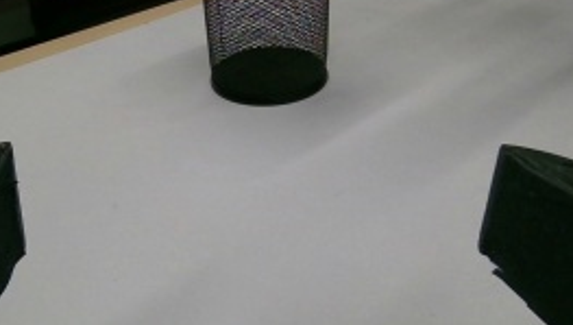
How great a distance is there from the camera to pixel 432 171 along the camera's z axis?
0.839ft

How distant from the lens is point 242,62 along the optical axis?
297mm

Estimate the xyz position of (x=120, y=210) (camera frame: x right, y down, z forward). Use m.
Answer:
(-0.083, 0.024, 0.227)

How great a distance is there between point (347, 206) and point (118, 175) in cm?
12.3

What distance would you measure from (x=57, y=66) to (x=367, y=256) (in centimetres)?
30.7

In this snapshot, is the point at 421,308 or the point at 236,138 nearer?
the point at 421,308

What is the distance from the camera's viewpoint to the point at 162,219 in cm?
22.3

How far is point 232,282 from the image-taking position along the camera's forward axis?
0.633 ft

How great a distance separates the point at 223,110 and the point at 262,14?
67 mm

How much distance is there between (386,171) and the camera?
256 millimetres

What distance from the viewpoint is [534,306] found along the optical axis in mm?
87

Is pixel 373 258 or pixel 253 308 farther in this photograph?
pixel 373 258

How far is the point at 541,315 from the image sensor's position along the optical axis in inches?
3.39

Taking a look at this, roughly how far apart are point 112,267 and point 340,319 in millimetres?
98

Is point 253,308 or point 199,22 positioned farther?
point 199,22

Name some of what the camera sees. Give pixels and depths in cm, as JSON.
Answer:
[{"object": "cup", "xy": [264, 5], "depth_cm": 27.5}]

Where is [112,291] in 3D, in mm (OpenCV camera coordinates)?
(-72, 53, 187)

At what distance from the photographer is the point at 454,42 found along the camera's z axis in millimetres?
394
